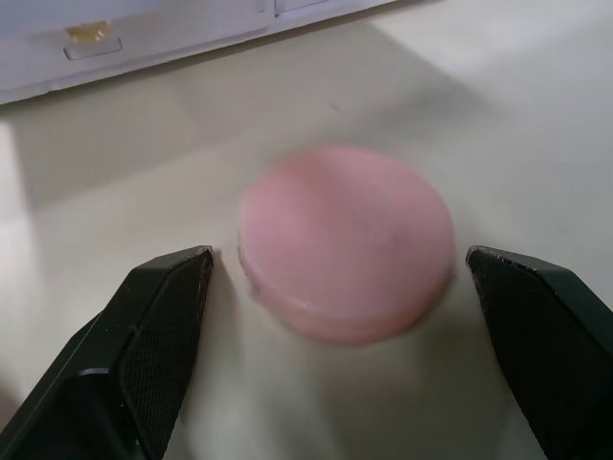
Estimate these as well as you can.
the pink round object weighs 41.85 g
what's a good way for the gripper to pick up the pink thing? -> close both fingers gently around its sides and lift it straight up.
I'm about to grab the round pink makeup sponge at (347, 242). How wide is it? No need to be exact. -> 5cm
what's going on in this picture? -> a round pink disc-like object sits on a pale surface between two black gripper fingers, with part of a whitish object at the top left.
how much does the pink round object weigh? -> 41.85 g
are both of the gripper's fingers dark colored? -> yes, both are black
